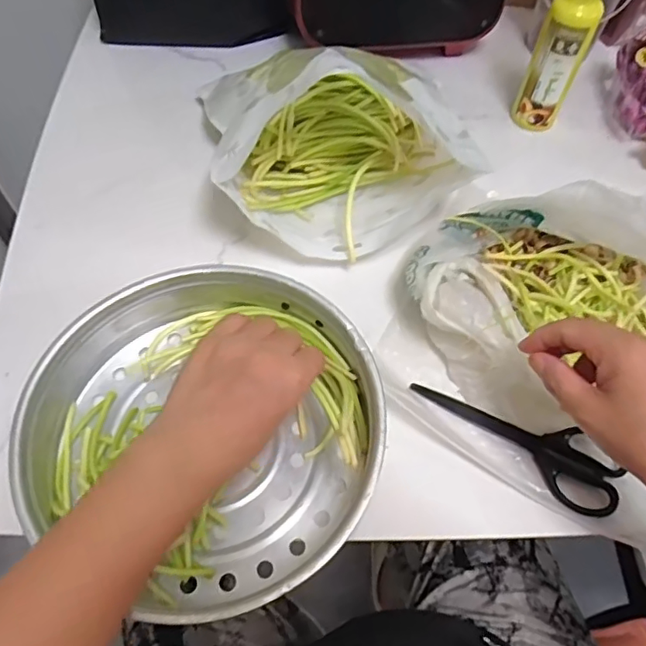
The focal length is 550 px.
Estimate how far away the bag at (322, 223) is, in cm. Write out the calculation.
Edges: (211, 164), (490, 166)
Real size across the view: about 26.9 cm
Apparent size = sqrt((490 - 211)^2 + (166 - 164)^2) = 279 px
Distance from the camera = focal length * real size / apparent size = 550 * 26.9 / 279 = 53.0 cm
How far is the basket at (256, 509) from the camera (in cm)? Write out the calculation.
Edges: (9, 443), (385, 443)
Real size across the view: about 28.7 cm
Apparent size = 385 - 9 = 376 px
Distance from the camera = focal length * real size / apparent size = 550 * 28.7 / 376 = 42.0 cm
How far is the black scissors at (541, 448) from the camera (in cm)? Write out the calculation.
Edges: (416, 383), (594, 517)
Real size across the view: about 18.0 cm
Apparent size = sqrt((594 - 416)^2 + (517 - 383)^2) = 223 px
Distance from the camera = focal length * real size / apparent size = 550 * 18.0 / 223 = 44.4 cm
